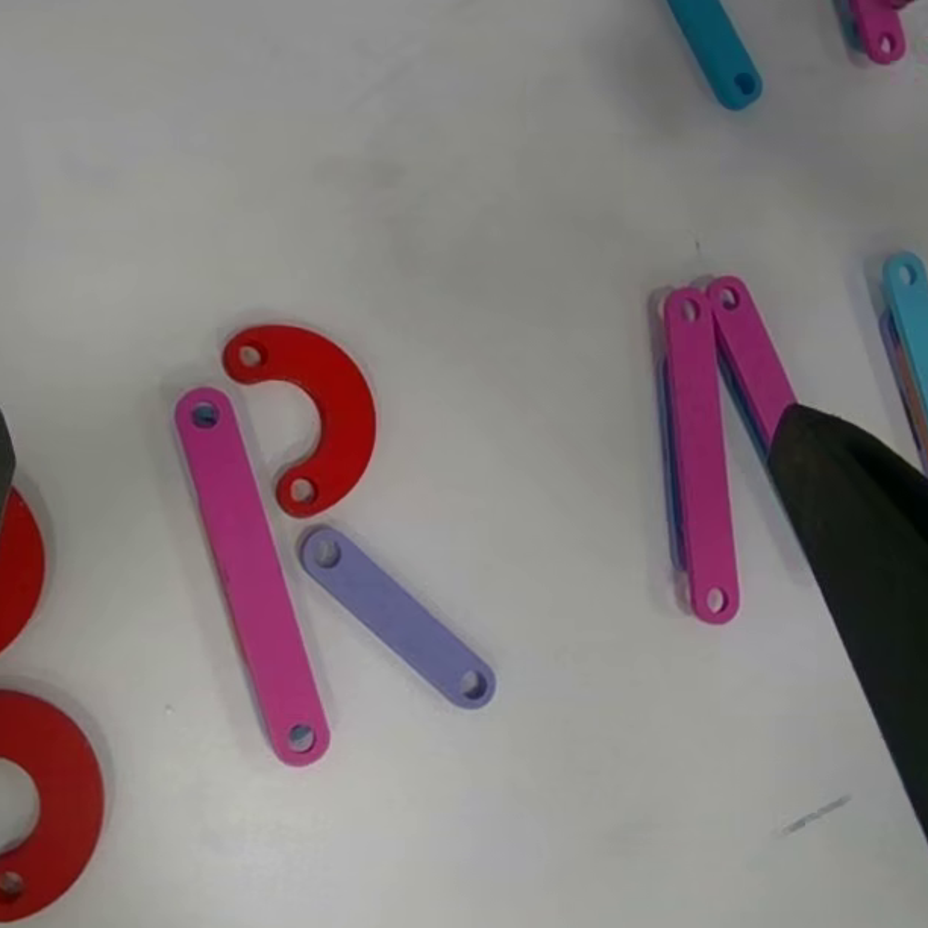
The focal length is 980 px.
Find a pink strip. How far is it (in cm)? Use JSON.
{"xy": [206, 419], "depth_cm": 33.7}
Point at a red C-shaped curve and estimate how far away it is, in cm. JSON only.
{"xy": [288, 354], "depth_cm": 34.6}
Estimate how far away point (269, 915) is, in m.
0.328
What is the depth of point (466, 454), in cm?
36.3
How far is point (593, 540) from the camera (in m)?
0.373
